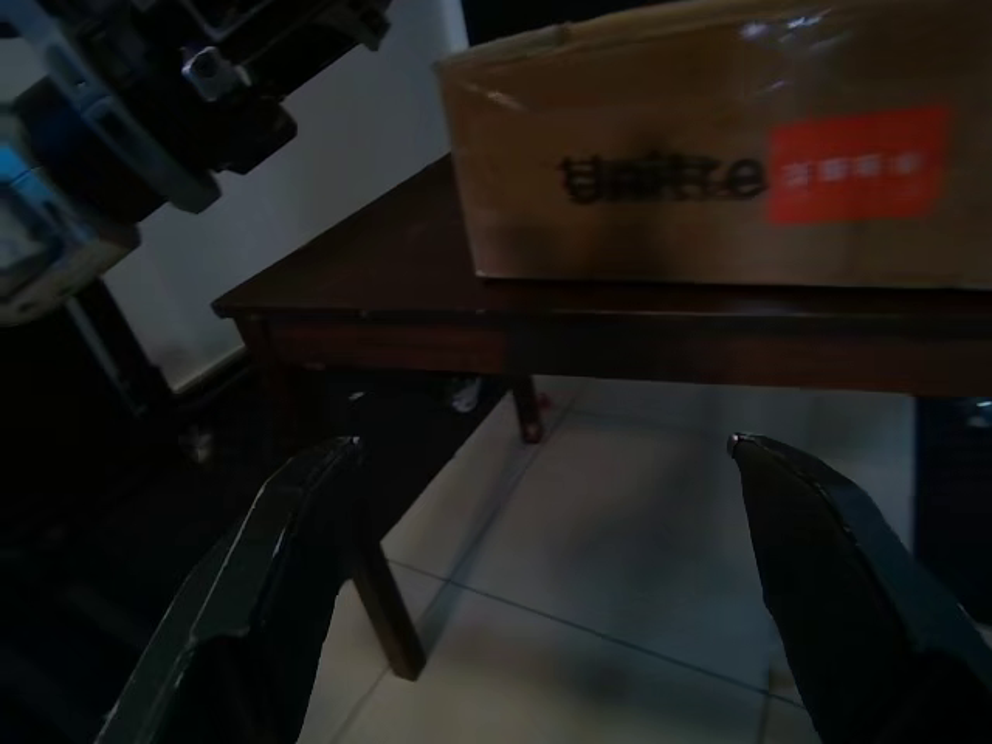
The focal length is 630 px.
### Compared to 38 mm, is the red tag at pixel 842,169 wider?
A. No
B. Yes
B.

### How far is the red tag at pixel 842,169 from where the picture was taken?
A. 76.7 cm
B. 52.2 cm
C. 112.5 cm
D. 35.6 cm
D.

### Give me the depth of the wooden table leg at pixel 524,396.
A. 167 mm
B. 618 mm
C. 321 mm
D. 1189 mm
D.

